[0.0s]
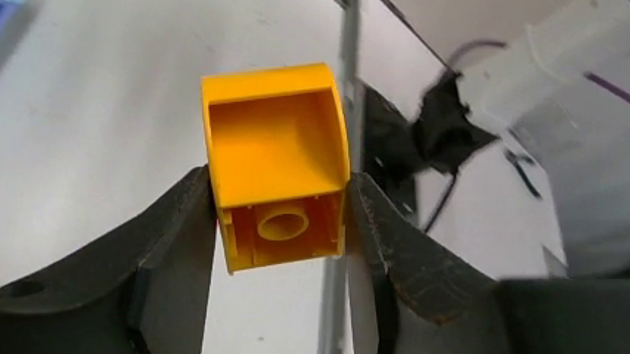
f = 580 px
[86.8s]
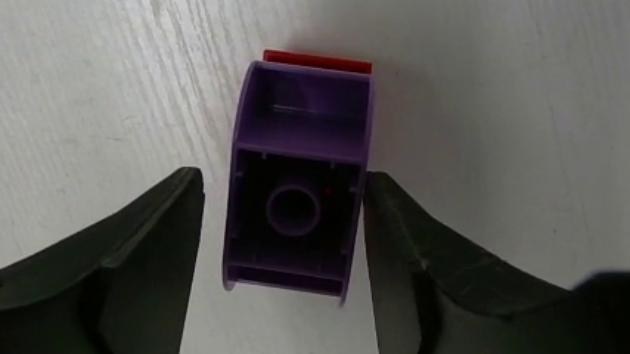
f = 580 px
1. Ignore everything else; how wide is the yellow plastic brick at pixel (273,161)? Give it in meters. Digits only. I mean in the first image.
0.032
